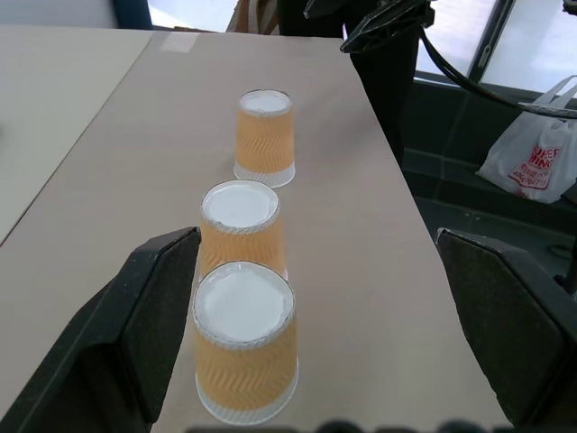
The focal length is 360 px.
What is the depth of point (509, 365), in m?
0.07
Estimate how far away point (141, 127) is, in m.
0.45
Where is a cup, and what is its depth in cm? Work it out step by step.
Position in the image: (265, 137)
Edge pixels: (237, 138), (294, 138)
Span in pixels = 294 - 237 = 57 px
Real span ≈ 5.8 cm
Depth = focal length * real span / span in pixels = 360 * 5.8 / 57 = 36.6 cm
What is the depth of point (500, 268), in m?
0.07
